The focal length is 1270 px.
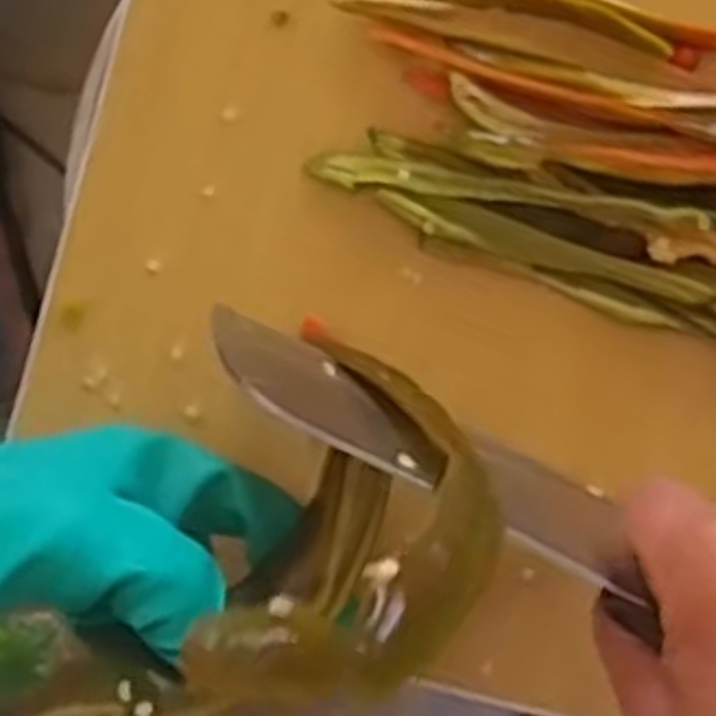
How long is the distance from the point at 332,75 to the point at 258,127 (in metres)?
0.032

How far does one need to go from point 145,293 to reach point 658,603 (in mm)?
199

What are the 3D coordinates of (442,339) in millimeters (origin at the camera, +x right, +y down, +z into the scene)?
(28, -7, 431)

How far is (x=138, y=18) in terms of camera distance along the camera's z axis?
17.09 inches

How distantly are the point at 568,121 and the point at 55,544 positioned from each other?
21.7cm

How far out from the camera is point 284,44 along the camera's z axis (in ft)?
1.429

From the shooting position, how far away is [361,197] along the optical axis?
0.431 m

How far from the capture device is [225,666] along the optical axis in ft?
0.867

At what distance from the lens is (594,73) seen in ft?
1.392

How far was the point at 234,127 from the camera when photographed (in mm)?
435

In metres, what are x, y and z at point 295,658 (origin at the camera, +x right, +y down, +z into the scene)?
(-0.013, 0.062, 0.274)

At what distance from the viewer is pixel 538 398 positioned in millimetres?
427

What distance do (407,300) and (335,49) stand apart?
0.091 meters

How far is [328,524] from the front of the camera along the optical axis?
365 millimetres

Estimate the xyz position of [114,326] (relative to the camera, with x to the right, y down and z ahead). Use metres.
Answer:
(-0.082, -0.011, 0.430)

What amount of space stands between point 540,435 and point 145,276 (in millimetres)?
142

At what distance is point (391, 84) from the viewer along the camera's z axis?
1.408 feet
